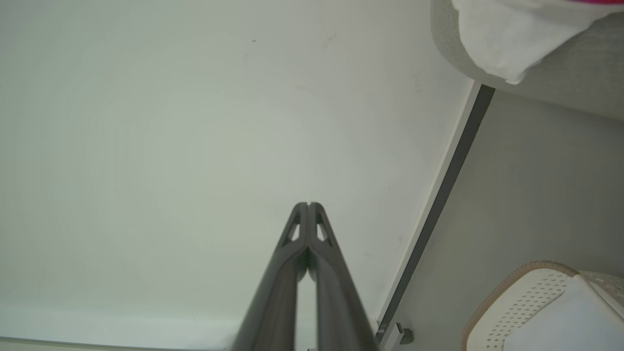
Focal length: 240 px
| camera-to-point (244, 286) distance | 877 millimetres |
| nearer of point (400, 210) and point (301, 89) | point (301, 89) |
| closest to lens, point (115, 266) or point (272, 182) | point (272, 182) |
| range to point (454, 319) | 663 millimetres |
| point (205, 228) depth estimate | 732 millimetres |
